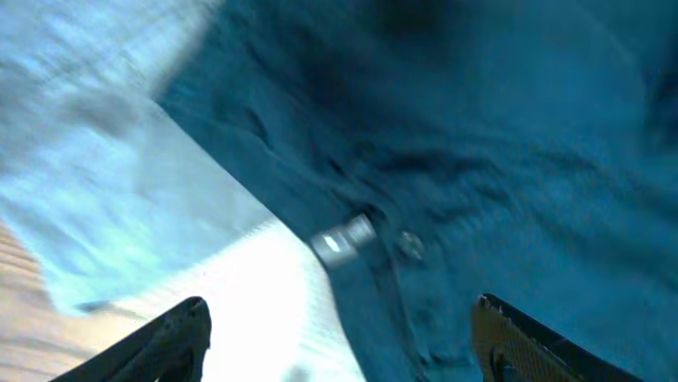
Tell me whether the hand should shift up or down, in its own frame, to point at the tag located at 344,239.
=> Down.
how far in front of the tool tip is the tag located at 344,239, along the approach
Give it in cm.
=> 17.1 centimeters.
